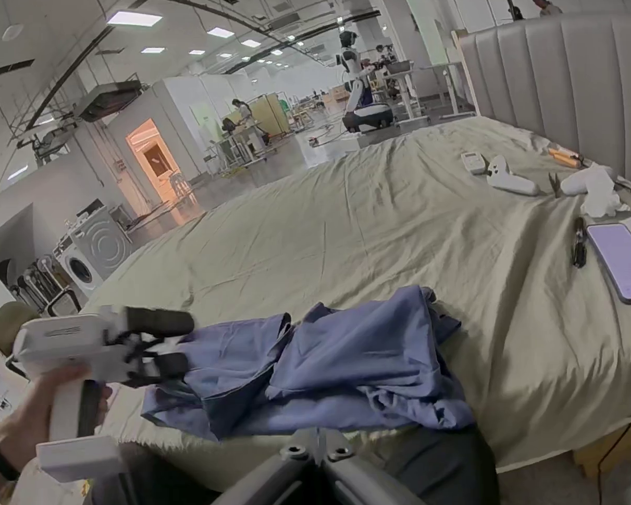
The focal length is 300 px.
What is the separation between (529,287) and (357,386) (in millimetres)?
246

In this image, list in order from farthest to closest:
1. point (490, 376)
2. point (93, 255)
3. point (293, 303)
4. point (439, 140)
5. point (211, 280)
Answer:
point (93, 255)
point (439, 140)
point (211, 280)
point (293, 303)
point (490, 376)

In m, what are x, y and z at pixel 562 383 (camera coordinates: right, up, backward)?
(0.239, -0.113, -0.198)

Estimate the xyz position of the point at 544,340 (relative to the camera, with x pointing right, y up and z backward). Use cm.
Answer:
(23.9, -8.0, -23.7)

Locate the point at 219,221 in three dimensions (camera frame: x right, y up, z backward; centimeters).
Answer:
(-36.1, 12.3, -108.1)

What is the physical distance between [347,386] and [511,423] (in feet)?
0.575

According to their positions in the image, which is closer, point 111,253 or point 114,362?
point 114,362

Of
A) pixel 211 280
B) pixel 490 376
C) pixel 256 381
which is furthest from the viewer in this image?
pixel 211 280

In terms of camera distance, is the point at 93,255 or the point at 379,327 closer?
the point at 379,327

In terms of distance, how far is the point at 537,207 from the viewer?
41.5 cm

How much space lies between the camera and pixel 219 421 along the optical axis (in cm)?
28.5

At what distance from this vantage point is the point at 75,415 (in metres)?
0.237

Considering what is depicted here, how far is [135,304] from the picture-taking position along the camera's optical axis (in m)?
0.782

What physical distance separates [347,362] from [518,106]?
93.3 centimetres

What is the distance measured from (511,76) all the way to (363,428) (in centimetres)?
99.2

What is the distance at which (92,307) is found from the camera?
103.4 cm

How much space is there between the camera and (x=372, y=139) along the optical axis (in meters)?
3.546

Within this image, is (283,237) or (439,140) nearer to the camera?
(283,237)

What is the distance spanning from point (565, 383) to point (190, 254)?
967 mm

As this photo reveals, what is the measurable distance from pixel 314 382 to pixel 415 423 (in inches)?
4.14

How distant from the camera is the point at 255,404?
301mm

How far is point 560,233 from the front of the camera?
350 mm

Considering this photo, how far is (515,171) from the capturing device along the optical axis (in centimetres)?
55.1
